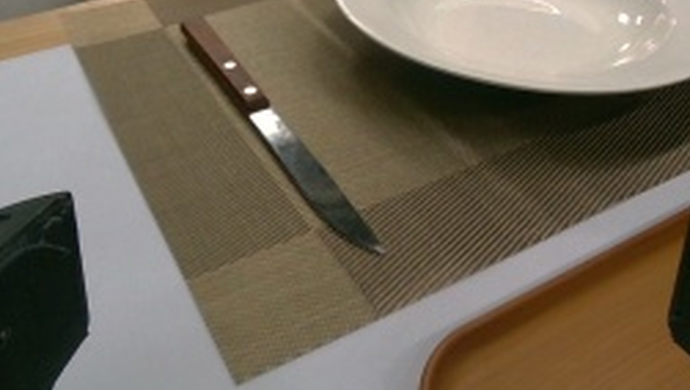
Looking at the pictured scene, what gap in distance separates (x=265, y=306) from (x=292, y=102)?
0.131m

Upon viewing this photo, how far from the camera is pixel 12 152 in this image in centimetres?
28.2

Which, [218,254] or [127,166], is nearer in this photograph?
[218,254]

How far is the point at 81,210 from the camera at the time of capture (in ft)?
0.836

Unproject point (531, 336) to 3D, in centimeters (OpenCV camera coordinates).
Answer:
(6.4, 4.9, 20.8)

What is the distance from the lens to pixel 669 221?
0.237 meters

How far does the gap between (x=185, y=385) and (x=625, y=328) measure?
153 millimetres

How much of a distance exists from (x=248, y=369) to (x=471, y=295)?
0.284 feet

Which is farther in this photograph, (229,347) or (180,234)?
(180,234)

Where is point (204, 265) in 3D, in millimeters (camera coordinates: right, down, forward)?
(-56, 28, 234)

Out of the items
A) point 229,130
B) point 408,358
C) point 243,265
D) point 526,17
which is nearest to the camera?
point 408,358

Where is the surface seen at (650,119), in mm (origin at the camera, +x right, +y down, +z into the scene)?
(153, -38, 309)

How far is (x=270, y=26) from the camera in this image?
0.377 meters

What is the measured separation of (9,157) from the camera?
280mm

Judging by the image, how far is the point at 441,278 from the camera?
0.232 metres

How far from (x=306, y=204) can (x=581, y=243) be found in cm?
11.4

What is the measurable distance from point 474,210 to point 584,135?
81mm

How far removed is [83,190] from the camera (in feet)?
0.866

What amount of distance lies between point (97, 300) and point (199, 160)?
0.280 ft

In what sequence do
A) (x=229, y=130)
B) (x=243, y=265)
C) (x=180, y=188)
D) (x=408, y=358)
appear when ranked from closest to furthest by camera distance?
(x=408, y=358) < (x=243, y=265) < (x=180, y=188) < (x=229, y=130)

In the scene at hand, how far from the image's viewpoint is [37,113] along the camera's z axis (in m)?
0.306

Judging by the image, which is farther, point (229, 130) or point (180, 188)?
point (229, 130)

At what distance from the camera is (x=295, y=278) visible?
0.755 feet
